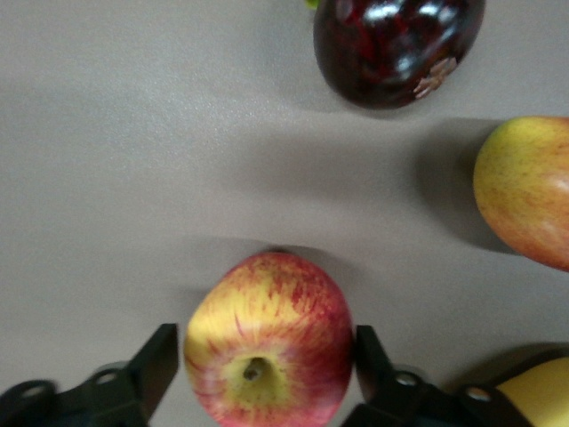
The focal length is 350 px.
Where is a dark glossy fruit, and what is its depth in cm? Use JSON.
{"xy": [395, 46], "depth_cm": 11.7}
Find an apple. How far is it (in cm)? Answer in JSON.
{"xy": [269, 340], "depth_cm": 12.7}
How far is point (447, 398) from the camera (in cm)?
10.6
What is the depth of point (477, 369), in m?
0.192
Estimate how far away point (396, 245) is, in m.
0.180
